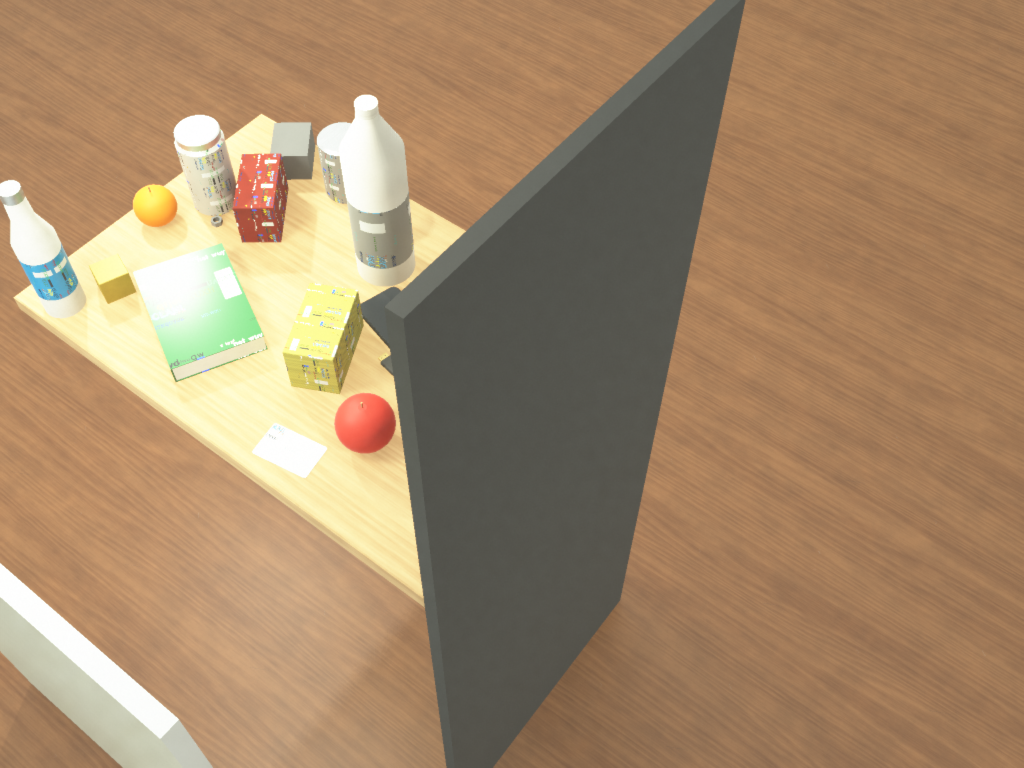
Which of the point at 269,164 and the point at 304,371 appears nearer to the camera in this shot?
the point at 304,371

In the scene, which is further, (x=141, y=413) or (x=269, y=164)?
(x=141, y=413)

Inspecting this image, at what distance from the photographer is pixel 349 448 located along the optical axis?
143.8 cm

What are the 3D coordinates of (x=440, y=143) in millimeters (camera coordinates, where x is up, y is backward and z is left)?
(682, -3108, 203)

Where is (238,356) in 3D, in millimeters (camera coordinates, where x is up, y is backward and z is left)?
(39, -1555, 388)

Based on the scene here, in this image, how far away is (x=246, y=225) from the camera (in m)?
1.66

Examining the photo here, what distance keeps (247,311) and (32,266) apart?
0.962 feet

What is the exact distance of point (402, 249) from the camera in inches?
62.68

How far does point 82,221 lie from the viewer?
2.92 m

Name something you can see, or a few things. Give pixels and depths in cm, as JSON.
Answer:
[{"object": "jar", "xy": [206, 164], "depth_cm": 162.9}, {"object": "block", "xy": [112, 278], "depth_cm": 158.6}]

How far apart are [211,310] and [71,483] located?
3.579ft

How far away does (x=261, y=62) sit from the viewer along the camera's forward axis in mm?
3310

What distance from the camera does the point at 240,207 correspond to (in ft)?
5.34

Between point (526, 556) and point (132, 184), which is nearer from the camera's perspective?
point (526, 556)

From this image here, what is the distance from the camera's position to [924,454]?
8.247 feet

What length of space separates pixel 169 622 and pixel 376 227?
1.14 m

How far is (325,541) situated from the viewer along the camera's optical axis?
2.37m

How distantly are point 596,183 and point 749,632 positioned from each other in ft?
4.79
